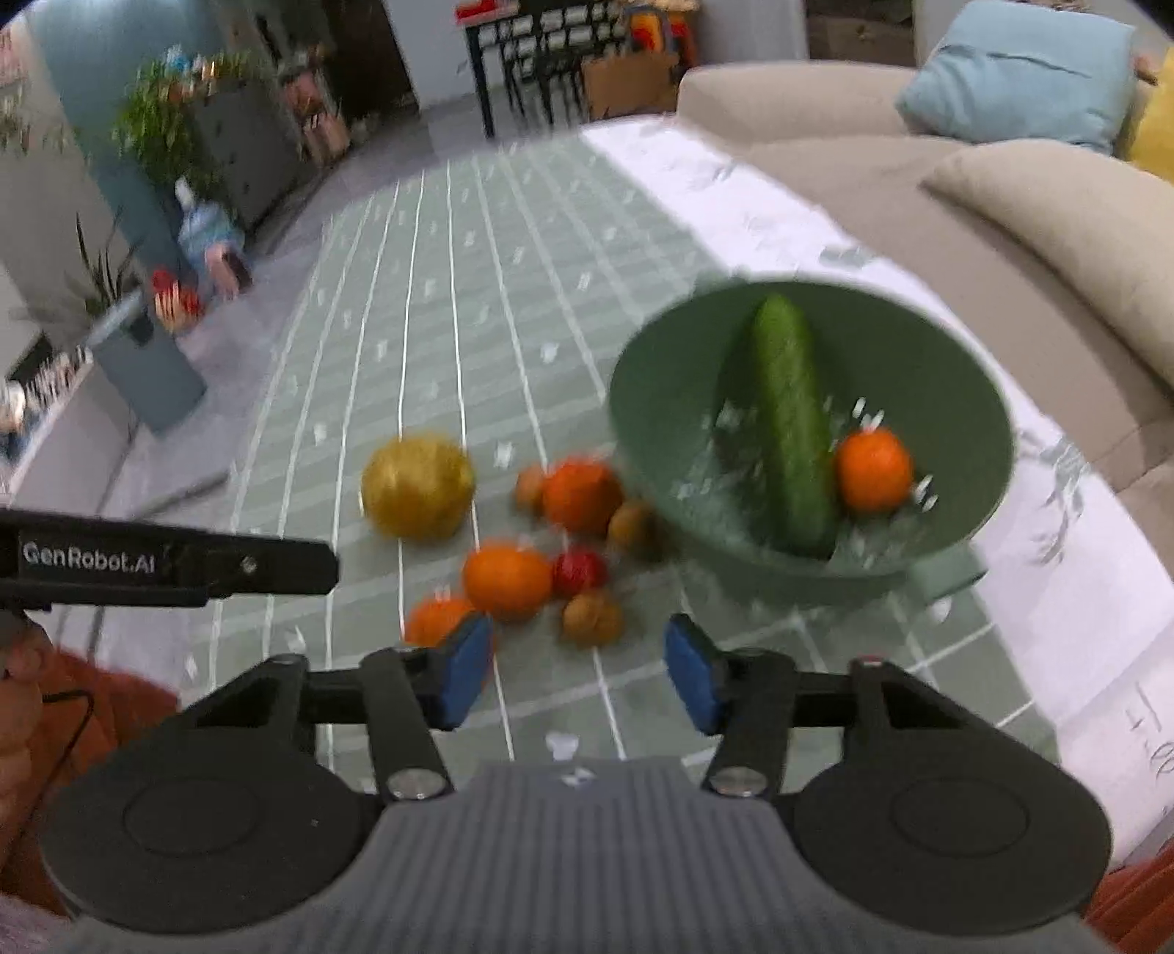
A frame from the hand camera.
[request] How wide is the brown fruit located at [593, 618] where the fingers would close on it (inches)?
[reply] around 1.2 inches
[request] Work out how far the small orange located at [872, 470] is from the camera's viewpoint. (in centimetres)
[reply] around 24.8 centimetres
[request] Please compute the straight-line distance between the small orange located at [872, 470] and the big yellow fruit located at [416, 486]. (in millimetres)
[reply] around 234 millimetres
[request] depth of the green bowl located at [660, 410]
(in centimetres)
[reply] around 29.3 centimetres
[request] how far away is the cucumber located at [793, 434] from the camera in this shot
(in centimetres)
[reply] around 25.7 centimetres
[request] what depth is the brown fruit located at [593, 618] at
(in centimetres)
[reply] around 24.6 centimetres
